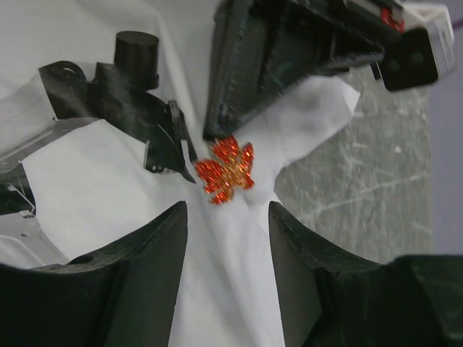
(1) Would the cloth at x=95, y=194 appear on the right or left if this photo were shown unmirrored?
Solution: Left
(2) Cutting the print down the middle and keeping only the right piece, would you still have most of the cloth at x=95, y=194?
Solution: No
